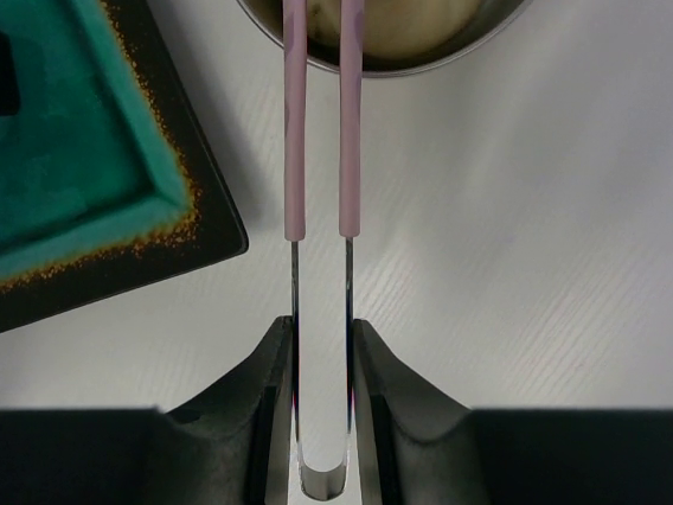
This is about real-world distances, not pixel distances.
Q1. Between the spot at pixel (494, 338) and the spot at pixel (498, 381), how far is it?
A1. Around 2.6cm.

Q2. how far the spot at pixel (544, 305) from the spot at pixel (480, 262)
A2. Around 3.9cm.

Q3. From this vantage point, how far off is the spot at pixel (402, 279)?
A3. Around 24.1cm.

Q4. Tell me the distance between the spot at pixel (494, 298) and the spot at pixel (402, 279).
A4. Around 4.8cm.

Q5. Order the spot at pixel (494, 298) and the spot at pixel (109, 472) by distance to the camera: which is closest?
A5. The spot at pixel (109, 472).

